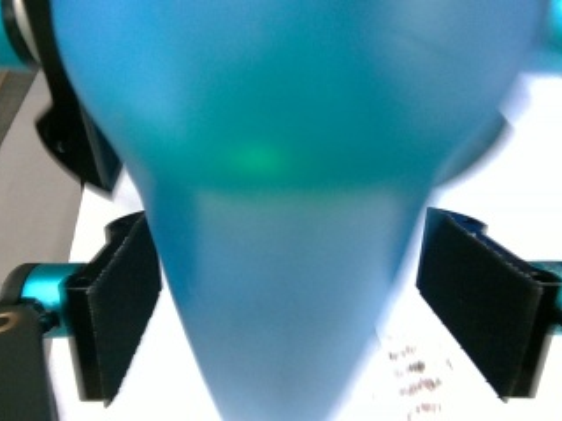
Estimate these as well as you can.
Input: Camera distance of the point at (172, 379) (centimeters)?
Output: I'd estimate 23.6 cm.
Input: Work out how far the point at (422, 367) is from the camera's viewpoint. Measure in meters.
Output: 0.253 m from the camera.
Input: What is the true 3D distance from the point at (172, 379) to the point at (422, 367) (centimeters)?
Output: They're about 16.0 cm apart.
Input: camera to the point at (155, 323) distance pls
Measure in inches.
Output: I'd estimate 10.1 in.
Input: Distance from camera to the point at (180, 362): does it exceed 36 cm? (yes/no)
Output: no
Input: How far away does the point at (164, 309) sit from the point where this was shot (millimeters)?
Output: Close to 263 mm.
